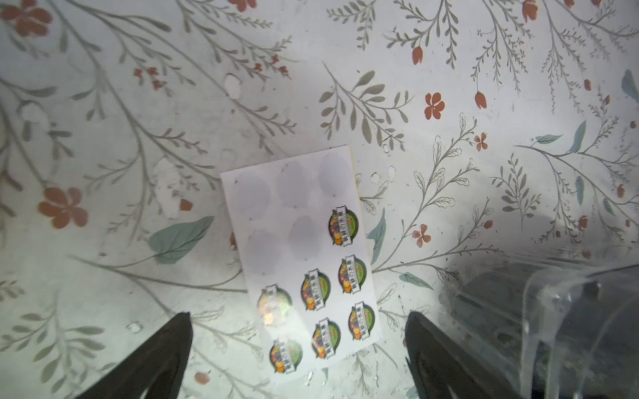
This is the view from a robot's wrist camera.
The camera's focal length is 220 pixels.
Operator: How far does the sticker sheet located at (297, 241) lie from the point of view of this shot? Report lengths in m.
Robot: approximately 0.125 meters
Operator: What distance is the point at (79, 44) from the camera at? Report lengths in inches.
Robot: approximately 3.9 inches
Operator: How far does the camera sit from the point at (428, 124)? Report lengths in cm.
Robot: approximately 14.0 centimeters
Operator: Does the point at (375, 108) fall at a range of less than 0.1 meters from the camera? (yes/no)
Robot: no
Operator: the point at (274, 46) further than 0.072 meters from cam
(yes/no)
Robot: yes
